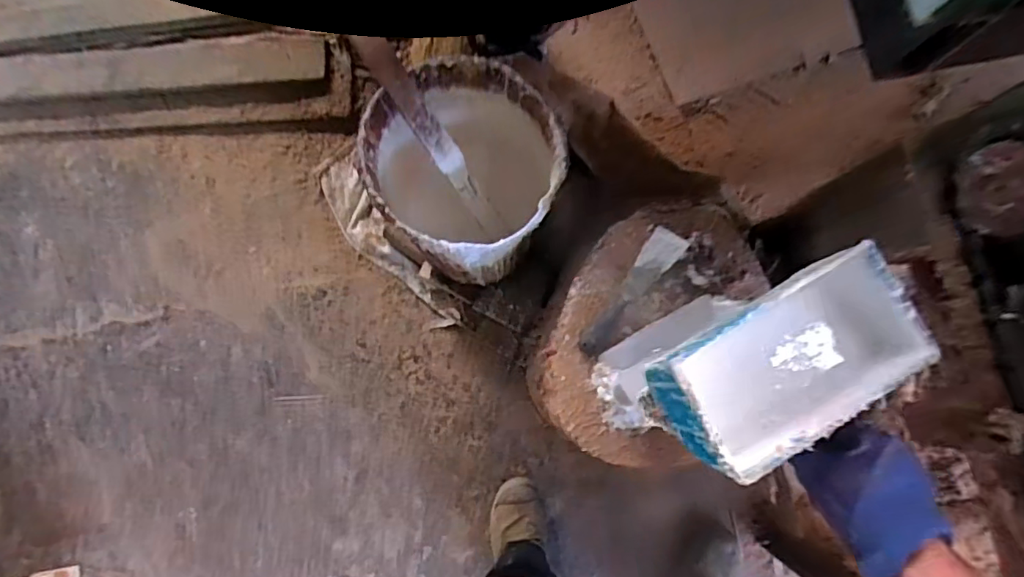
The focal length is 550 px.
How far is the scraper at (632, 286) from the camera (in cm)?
69.4
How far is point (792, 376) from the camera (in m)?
0.38
